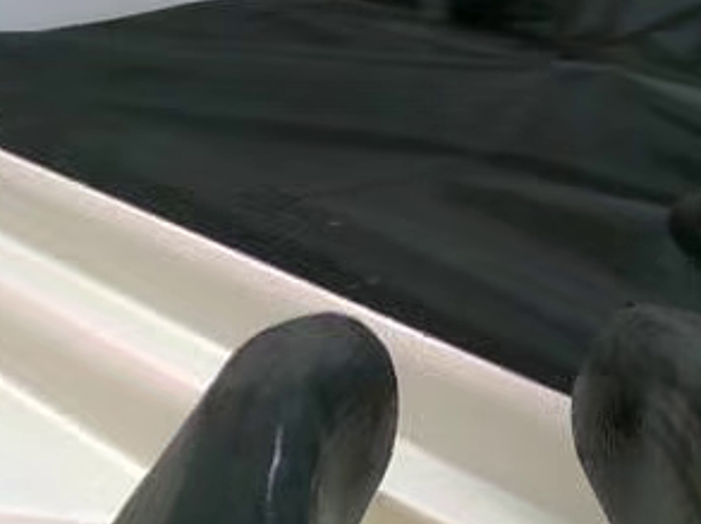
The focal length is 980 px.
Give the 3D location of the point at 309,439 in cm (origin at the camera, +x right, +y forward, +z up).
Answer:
(-0.3, 7.6, -1.4)

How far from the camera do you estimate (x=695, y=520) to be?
6.9 centimetres

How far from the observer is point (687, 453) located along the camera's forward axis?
0.072 m

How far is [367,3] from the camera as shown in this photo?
74.1 cm

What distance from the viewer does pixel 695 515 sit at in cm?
6.9

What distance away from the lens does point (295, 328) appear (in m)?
0.095

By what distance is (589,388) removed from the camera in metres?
0.098

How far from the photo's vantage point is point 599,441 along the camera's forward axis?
9.4 centimetres

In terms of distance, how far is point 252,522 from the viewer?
62 mm

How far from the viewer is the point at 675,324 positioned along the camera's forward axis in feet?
0.296
